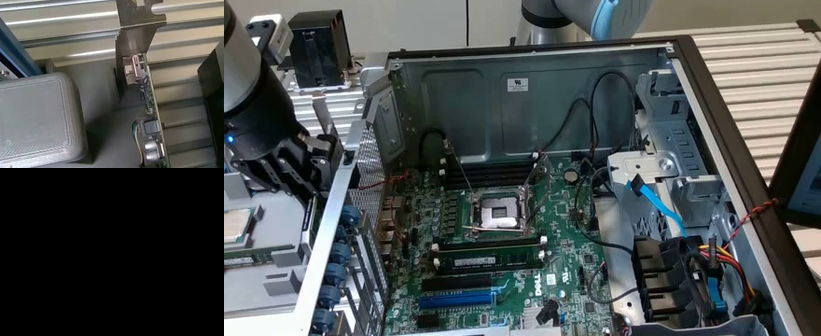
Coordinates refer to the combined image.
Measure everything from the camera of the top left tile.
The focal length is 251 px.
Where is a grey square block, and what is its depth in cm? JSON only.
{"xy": [32, 123], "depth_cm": 7.4}
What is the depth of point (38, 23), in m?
0.237
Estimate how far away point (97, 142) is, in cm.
21.3
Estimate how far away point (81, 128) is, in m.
0.079
